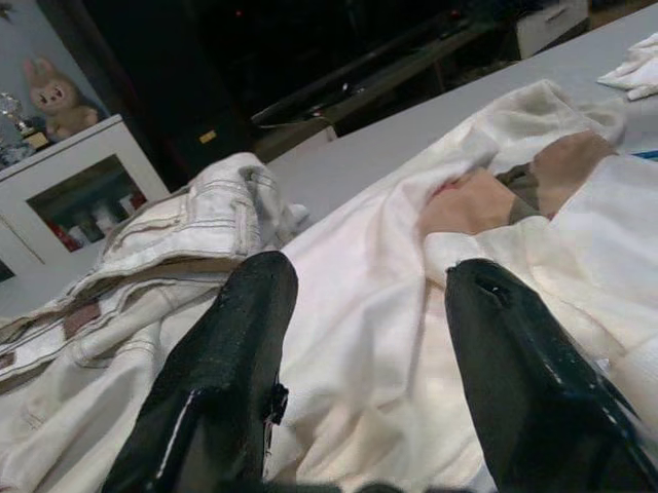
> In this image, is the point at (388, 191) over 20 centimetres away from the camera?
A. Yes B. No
A. Yes
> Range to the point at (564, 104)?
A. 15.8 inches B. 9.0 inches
A. 15.8 inches
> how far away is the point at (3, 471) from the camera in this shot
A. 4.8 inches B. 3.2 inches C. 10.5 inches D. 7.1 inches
C. 10.5 inches
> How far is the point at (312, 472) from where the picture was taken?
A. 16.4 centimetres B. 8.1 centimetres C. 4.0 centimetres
A. 16.4 centimetres
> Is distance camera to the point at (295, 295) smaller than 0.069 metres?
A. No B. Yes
A. No
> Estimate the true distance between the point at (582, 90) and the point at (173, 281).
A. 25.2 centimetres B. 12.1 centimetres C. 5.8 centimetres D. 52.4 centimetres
D. 52.4 centimetres
